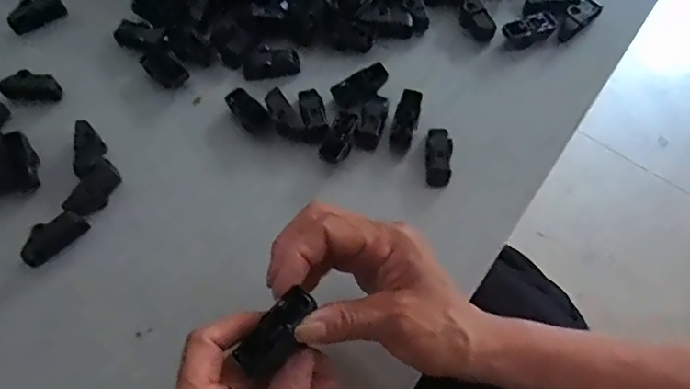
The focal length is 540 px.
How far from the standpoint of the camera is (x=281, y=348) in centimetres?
29.3

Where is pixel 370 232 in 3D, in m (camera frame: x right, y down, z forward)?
(0.014, 0.020, 0.287)

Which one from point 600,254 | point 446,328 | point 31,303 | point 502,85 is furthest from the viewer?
point 600,254

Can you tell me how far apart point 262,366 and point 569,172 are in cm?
89.7

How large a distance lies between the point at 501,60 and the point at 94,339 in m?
0.37

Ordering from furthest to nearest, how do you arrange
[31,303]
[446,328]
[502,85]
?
[502,85]
[31,303]
[446,328]

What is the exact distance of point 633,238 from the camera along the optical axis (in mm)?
989

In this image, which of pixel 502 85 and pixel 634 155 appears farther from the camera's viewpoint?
pixel 634 155

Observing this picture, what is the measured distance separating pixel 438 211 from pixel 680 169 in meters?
0.89

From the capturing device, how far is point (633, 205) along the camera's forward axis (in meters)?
1.01

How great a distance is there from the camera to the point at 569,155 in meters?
1.05

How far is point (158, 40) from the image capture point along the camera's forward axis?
457 mm

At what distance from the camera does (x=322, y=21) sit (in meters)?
0.45

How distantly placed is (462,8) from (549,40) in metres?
0.08

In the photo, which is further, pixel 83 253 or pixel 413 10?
pixel 413 10

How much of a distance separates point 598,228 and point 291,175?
2.602 ft

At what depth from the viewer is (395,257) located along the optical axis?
11.08 inches

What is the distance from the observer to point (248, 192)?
0.40 metres

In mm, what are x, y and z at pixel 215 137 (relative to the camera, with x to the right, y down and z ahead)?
(-100, -44, 419)

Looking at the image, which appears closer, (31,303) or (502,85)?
(31,303)

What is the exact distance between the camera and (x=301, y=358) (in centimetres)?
29.4

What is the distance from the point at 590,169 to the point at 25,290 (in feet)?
3.18

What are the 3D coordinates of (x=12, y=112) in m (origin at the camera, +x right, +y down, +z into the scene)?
(-0.265, -0.065, 0.433)
